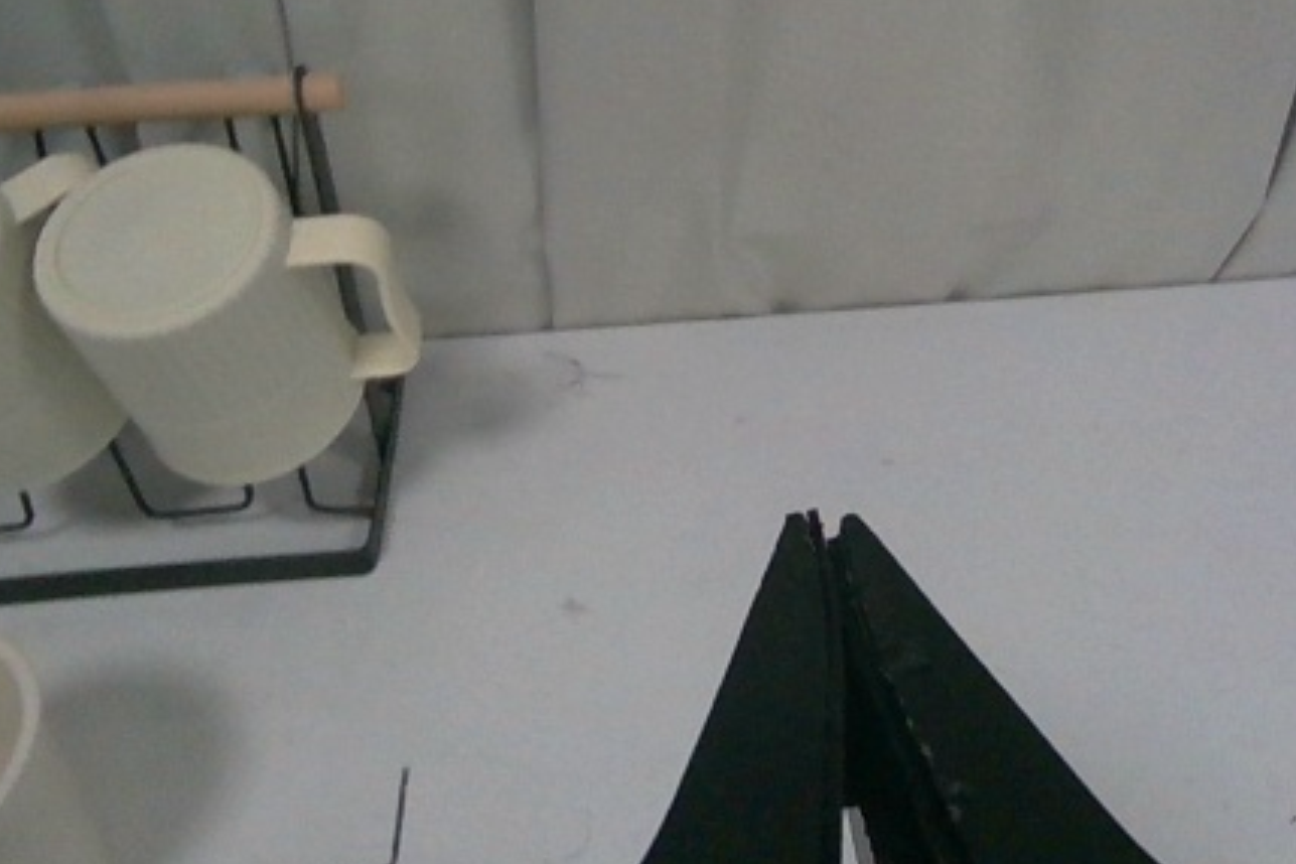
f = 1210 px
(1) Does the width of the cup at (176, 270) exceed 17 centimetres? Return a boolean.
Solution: false
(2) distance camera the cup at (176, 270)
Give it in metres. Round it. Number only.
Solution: 0.36
